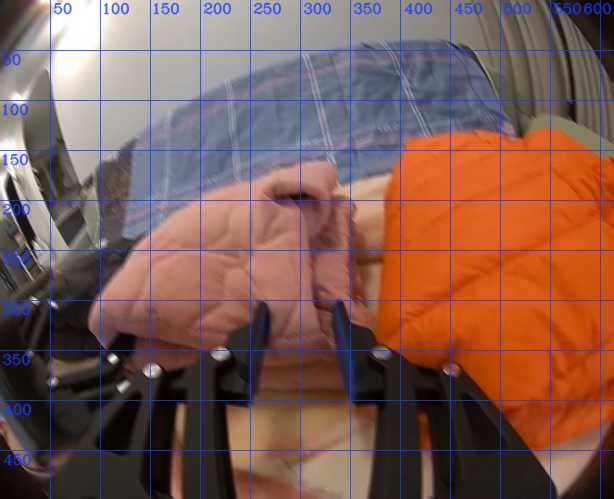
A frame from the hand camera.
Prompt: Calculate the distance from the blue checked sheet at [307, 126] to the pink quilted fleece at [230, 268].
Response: ~0.671m

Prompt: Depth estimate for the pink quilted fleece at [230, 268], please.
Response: ~0.129m

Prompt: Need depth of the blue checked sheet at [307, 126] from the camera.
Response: ~0.671m

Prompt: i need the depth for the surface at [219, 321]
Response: ~0.113m

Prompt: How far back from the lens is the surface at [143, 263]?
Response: ~0.133m

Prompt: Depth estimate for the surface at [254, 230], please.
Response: ~0.132m

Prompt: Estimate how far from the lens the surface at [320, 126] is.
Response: ~0.662m

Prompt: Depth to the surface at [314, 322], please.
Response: ~0.108m

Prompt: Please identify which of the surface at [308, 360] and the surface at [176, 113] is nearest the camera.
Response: The surface at [308, 360]

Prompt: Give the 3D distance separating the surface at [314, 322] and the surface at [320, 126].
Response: ~0.692m

